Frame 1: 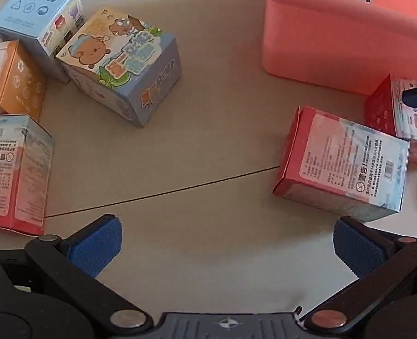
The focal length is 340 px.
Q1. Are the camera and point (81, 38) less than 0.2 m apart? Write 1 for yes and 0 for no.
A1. 0

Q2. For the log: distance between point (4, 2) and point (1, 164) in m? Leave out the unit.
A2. 0.32

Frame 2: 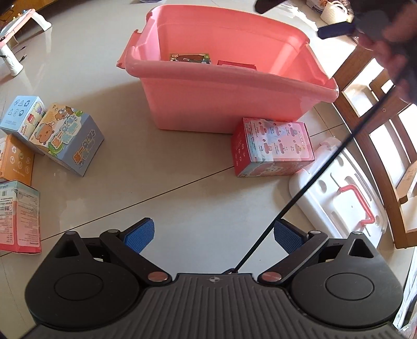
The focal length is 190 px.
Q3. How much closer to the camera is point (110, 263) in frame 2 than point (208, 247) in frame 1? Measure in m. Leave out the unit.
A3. 0.27

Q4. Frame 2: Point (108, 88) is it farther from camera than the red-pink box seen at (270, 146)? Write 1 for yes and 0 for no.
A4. 1

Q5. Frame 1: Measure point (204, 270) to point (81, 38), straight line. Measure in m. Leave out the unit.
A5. 0.27

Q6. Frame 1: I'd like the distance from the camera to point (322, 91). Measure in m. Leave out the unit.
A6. 0.38

